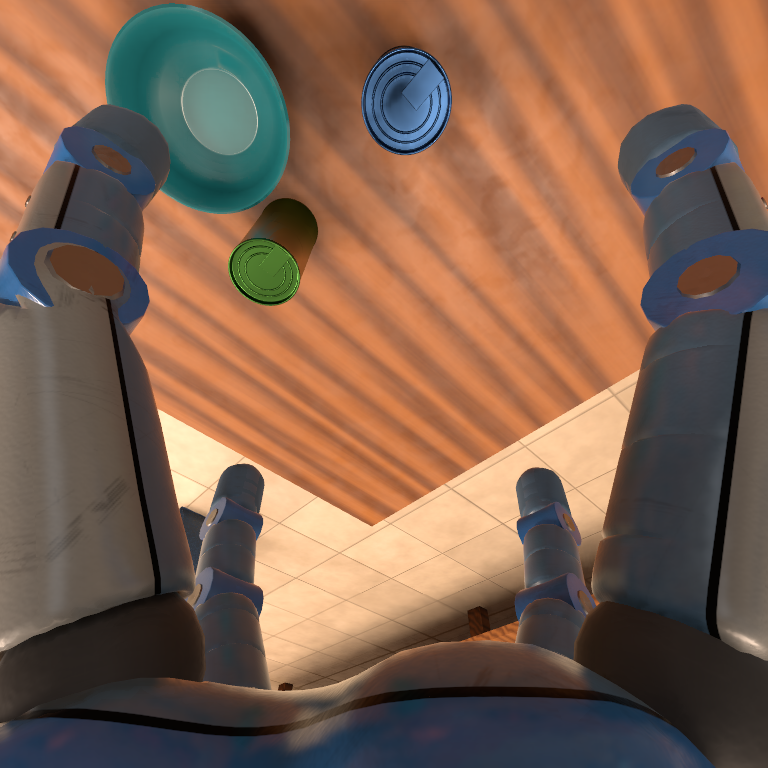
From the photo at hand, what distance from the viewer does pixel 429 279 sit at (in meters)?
0.462

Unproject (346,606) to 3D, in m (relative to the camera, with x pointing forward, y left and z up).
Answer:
(2.744, 0.242, -1.434)

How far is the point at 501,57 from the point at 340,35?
129 millimetres

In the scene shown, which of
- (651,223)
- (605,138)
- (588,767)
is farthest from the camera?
(605,138)

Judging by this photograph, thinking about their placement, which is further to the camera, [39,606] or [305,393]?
[305,393]

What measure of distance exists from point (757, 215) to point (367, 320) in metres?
0.443

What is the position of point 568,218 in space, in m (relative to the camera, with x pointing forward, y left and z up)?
(0.420, -0.182, 0.163)

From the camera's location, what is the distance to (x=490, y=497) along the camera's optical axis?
2.004 m

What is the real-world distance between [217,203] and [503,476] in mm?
1774

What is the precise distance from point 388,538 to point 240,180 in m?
2.109

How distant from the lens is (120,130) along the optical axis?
0.086 metres

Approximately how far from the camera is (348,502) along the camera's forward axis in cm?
71.7

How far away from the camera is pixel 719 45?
1.099ft

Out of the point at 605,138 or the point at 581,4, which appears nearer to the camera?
the point at 581,4

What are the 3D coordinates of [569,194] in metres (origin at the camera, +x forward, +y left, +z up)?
(0.406, -0.177, 0.181)

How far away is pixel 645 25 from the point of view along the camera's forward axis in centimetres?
32.8

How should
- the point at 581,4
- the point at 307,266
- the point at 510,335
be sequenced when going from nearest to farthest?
the point at 581,4, the point at 307,266, the point at 510,335

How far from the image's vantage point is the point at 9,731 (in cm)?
3.2

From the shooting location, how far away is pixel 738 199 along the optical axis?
65 millimetres

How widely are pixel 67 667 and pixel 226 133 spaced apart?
16.85 inches

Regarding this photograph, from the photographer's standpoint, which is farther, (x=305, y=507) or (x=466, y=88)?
(x=305, y=507)

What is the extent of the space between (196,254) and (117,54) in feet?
0.578

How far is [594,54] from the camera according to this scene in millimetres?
340
